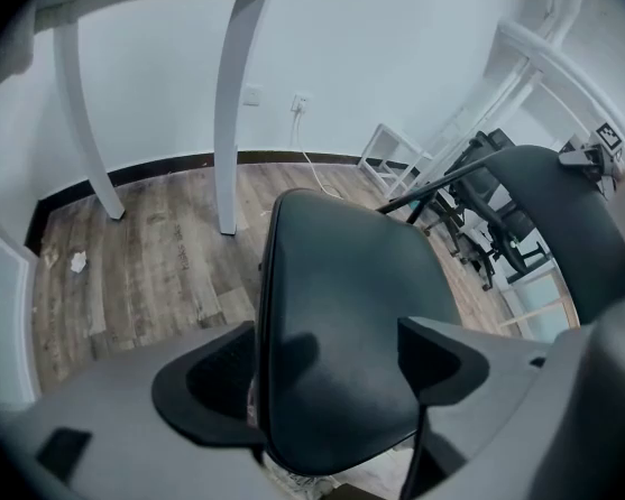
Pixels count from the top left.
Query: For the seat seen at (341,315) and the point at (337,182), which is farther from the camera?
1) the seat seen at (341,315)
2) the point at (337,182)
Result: 2) the point at (337,182)
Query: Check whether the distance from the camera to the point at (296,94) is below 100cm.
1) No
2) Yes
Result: 2) Yes
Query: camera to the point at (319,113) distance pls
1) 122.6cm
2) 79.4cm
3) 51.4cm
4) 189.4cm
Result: 2) 79.4cm
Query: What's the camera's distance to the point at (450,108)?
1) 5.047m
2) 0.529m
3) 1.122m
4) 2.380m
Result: 3) 1.122m
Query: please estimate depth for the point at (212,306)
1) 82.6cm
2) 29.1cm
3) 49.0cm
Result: 3) 49.0cm
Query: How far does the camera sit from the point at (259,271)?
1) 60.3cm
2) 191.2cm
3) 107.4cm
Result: 1) 60.3cm
